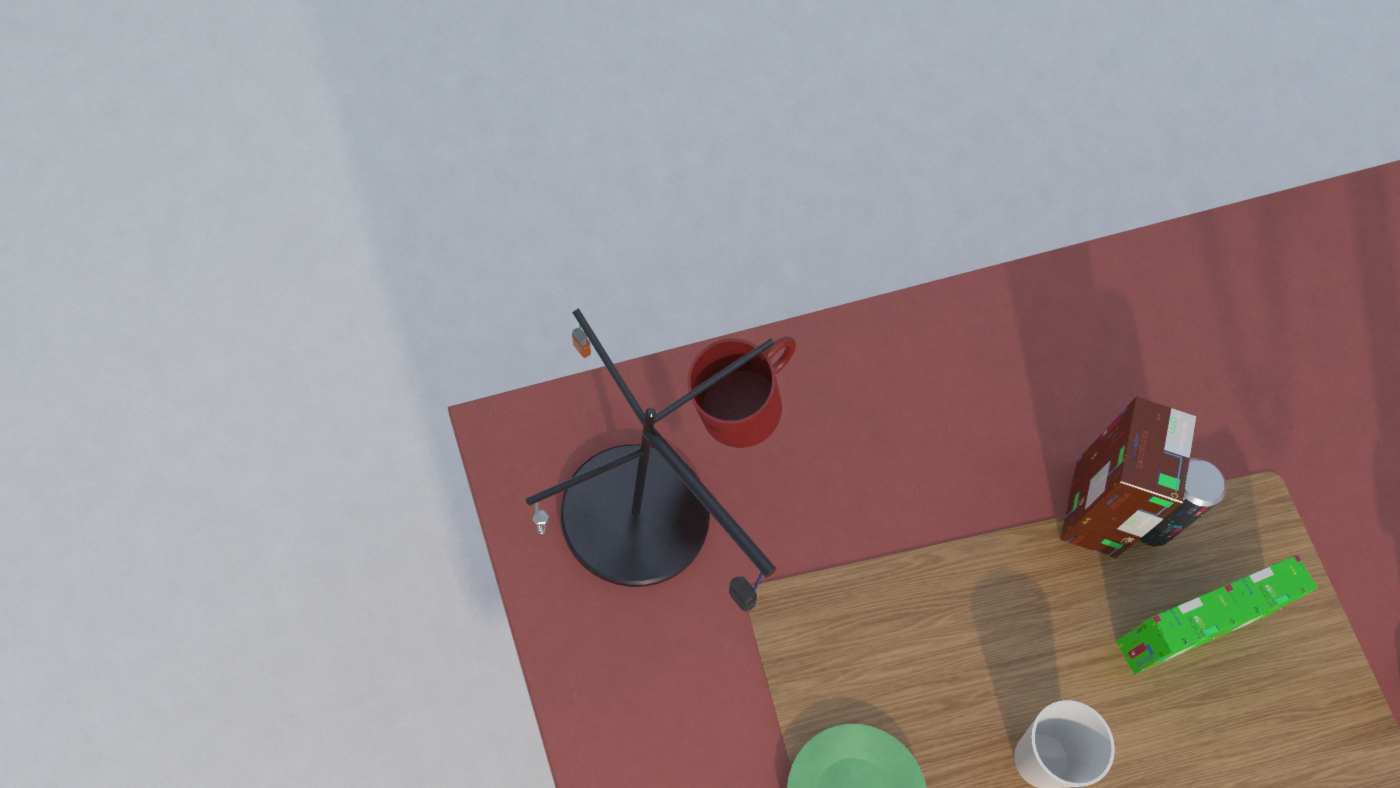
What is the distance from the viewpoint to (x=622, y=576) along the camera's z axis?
1.35 metres

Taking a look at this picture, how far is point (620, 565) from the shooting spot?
135.8 centimetres

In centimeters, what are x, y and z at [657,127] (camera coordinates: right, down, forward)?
(-8.9, -55.8, 272.9)

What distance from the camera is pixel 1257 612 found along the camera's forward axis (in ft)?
4.31

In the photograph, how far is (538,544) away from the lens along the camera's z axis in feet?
4.51

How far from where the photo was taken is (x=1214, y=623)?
1304 millimetres

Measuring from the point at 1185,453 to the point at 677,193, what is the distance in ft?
5.04

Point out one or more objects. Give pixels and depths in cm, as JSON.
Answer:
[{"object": "cup", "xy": [1065, 747], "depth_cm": 132.4}, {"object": "box", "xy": [1129, 478], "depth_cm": 127.9}]

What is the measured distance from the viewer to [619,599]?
135.6cm

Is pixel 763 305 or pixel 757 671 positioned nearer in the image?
pixel 757 671

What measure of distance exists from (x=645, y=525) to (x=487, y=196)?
1.40 metres

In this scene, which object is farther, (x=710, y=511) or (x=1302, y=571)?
(x=1302, y=571)

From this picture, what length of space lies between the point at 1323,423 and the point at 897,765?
674 mm

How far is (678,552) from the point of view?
1370 millimetres

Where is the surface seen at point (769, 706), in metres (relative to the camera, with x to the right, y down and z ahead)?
(0.071, 0.318, 1.323)

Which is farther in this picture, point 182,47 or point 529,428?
point 182,47

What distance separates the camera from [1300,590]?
4.357 feet

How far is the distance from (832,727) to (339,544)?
124.1 centimetres
